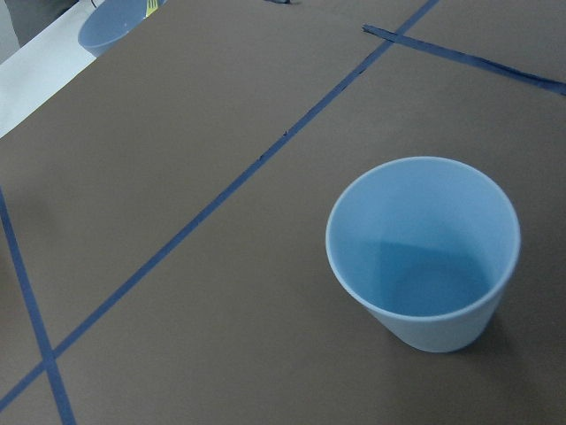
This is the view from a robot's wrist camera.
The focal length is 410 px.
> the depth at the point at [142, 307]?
Approximately 0.318 metres
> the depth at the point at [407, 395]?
Approximately 0.216 metres
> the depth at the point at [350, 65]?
Approximately 0.377 metres
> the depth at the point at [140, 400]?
Approximately 0.276 metres
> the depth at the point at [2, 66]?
Approximately 1.065 metres
